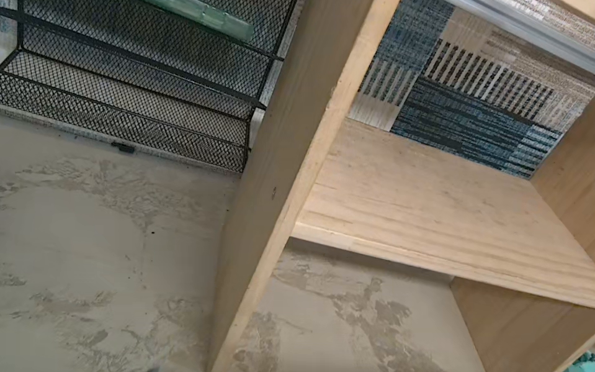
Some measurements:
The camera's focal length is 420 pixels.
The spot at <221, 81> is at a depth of 62 cm.
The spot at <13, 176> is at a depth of 54 cm.
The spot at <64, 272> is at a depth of 47 cm.
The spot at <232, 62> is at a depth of 60 cm.
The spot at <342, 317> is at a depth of 55 cm.
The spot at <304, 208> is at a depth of 33 cm.
